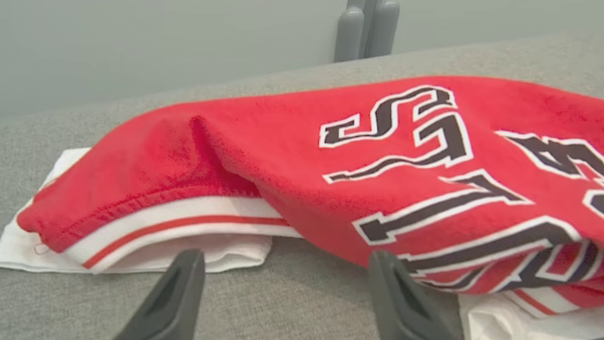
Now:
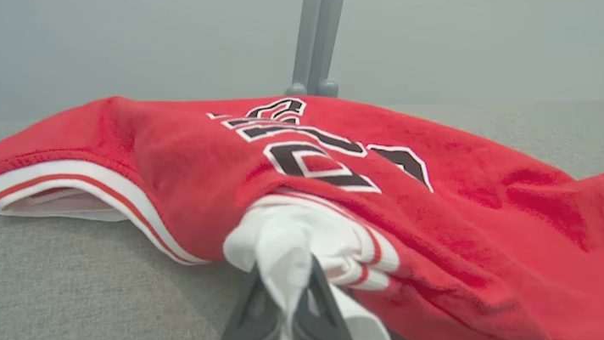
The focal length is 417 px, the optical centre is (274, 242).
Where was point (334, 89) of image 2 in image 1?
[395, 10]
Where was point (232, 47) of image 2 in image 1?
out of view
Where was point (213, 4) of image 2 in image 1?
out of view
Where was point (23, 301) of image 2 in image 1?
out of view
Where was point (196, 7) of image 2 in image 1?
out of view
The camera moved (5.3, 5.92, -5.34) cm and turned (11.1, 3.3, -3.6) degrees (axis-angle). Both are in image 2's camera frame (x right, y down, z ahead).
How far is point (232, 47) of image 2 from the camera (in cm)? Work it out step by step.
Same point in image 1: out of view, so can't triangulate
Depth ≈ 62.3 cm
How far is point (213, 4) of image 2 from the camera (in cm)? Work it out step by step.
Same point in image 1: out of view, so can't triangulate
Depth ≈ 57.0 cm
